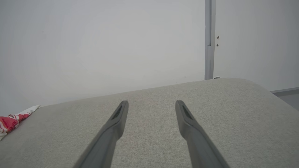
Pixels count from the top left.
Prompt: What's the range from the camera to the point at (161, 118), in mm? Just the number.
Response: 307

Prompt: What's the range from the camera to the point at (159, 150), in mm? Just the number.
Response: 238

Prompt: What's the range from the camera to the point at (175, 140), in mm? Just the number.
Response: 248

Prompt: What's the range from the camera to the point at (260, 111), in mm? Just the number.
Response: 277

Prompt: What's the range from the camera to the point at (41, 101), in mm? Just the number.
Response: 710

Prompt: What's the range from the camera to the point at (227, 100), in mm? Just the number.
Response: 332

